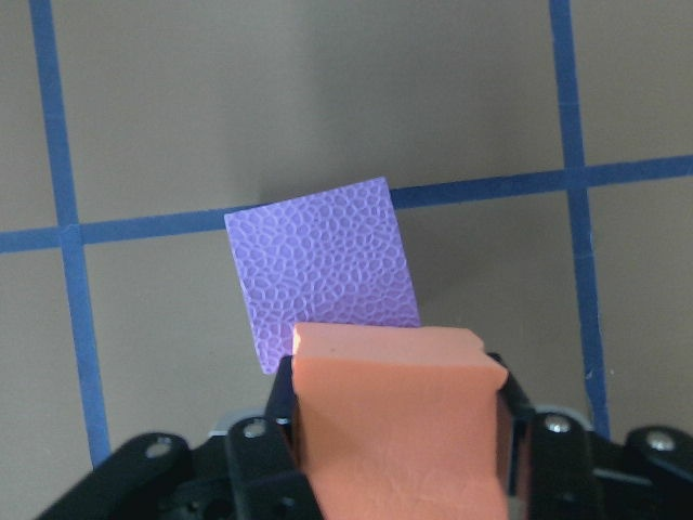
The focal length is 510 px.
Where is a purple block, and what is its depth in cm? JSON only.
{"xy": [318, 257], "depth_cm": 18.1}
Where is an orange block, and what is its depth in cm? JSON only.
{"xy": [397, 401], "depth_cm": 12.6}
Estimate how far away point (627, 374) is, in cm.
24.6
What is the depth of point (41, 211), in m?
0.24
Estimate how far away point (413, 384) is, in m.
0.13
